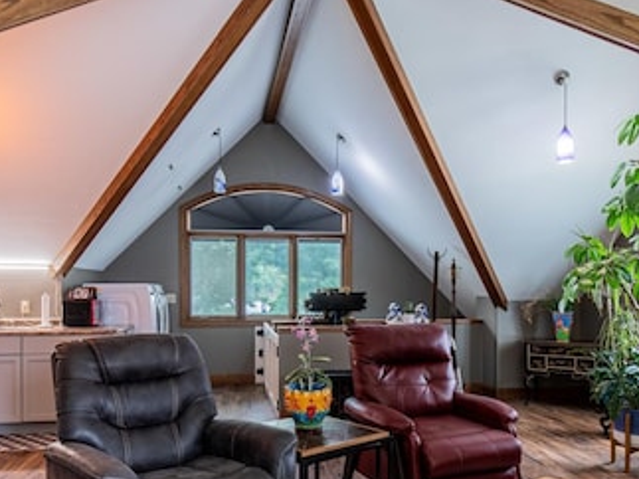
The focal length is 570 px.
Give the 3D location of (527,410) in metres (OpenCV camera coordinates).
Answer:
(2.12, 1.77, 5.85)

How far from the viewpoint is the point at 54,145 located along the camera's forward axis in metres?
4.43

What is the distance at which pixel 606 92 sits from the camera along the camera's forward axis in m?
4.40

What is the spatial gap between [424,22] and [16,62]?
8.99 feet

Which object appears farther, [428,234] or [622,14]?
[428,234]

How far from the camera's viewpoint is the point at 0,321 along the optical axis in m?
5.20

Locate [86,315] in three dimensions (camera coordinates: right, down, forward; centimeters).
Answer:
(-214, 70, 510)

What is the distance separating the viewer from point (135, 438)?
2.48m

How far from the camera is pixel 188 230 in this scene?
7.64 metres

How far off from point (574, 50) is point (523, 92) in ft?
1.46

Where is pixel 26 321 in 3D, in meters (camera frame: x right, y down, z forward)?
(-2.84, 0.80, 5.38)

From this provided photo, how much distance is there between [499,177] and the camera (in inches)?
200

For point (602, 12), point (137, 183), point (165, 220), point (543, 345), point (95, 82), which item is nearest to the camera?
point (602, 12)

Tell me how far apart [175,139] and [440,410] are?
320cm

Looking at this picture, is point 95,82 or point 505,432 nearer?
point 505,432

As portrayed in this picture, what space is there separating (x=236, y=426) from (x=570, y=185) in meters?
3.90

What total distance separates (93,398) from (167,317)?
4.50 m

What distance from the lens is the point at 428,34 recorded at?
423 cm

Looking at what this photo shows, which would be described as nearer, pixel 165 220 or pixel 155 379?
pixel 155 379

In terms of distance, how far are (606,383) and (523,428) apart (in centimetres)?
122

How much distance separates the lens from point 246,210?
7.89 metres

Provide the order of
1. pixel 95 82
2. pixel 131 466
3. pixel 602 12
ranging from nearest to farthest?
pixel 131 466 < pixel 602 12 < pixel 95 82

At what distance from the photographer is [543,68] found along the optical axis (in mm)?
4255
